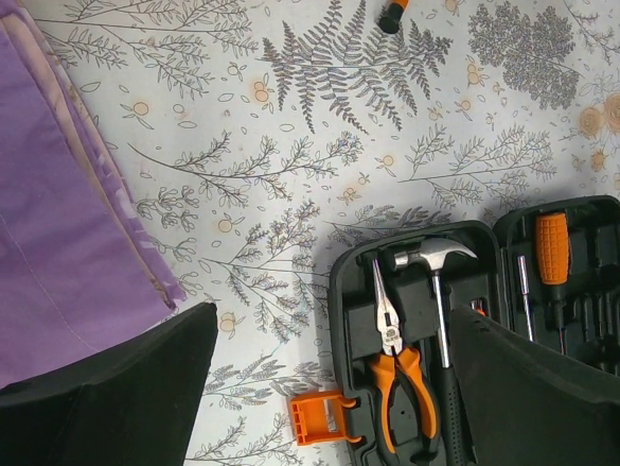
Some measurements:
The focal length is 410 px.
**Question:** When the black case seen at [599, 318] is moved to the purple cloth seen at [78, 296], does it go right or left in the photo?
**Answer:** left

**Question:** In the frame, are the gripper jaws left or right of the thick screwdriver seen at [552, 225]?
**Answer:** left

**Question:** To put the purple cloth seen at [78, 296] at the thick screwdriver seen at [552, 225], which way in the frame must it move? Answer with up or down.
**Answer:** up

